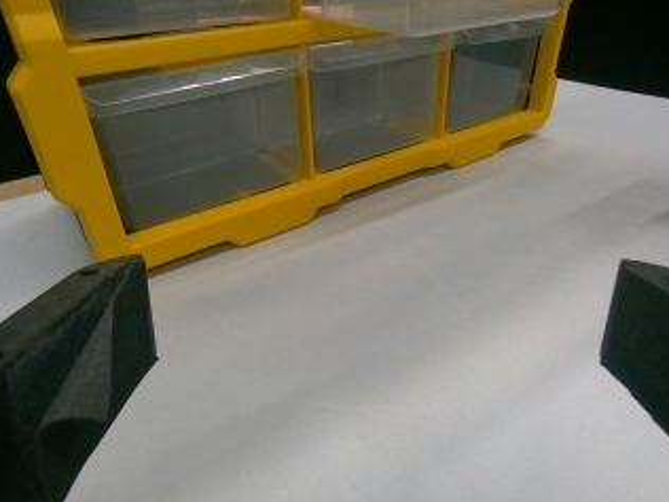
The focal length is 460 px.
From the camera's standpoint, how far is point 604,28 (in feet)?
2.87

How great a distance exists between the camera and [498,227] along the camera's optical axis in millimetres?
296

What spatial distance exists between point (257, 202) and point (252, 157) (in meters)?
0.03

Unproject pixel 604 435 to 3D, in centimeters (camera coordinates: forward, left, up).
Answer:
(16.7, -9.8, -6.7)

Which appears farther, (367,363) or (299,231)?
(299,231)

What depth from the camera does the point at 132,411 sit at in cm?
18.1

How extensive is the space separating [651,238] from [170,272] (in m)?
0.29

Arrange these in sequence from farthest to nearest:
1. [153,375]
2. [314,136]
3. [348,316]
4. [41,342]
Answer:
[314,136] → [348,316] → [153,375] → [41,342]

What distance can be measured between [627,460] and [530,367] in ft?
0.15

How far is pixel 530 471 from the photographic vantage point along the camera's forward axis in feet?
0.51

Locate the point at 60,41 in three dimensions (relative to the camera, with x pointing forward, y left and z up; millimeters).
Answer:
(186, 113, 86)

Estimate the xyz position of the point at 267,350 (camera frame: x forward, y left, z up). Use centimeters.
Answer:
(20.8, 3.0, -4.5)

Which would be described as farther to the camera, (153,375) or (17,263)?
(17,263)

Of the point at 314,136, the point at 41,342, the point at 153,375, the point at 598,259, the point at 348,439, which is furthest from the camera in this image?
the point at 314,136

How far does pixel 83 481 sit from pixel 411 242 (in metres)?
0.20

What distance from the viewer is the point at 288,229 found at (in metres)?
0.30

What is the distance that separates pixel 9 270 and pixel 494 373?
27.5 centimetres

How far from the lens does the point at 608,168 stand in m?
0.37

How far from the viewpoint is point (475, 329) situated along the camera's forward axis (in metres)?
0.22

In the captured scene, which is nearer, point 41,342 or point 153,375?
point 41,342

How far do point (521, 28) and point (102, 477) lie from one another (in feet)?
1.28

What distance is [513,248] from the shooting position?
274mm

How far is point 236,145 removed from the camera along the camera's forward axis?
263mm
